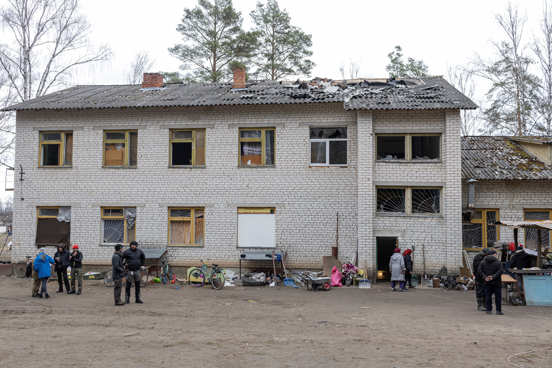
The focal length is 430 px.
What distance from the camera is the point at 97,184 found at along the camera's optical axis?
1641cm

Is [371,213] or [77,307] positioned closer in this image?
[77,307]

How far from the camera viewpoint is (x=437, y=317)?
977cm

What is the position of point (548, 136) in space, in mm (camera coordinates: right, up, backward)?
(11962, 2069, -18891)

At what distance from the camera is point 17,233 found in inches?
653

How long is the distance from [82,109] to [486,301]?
15.0 meters

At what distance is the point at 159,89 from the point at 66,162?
4908mm

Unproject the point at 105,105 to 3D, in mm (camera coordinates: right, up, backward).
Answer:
(-6394, 2966, -16156)

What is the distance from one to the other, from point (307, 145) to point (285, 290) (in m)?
5.26

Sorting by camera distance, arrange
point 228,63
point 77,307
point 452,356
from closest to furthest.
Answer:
point 452,356
point 77,307
point 228,63

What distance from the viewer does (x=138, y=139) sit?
1636 cm

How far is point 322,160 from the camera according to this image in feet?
51.9

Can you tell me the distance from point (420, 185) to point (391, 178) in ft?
3.47

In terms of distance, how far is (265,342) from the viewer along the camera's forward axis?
7281 millimetres

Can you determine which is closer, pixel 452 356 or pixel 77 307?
pixel 452 356

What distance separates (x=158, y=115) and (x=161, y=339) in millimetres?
10676

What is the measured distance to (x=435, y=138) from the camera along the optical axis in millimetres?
15328

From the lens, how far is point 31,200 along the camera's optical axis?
54.5 feet

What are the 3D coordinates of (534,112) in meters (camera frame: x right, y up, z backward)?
(15.53, 4.29, -25.81)

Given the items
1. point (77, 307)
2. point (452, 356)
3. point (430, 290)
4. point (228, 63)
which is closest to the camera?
point (452, 356)

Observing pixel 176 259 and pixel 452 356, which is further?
pixel 176 259

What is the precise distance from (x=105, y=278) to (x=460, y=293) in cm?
1171

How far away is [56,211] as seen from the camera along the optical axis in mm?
16656
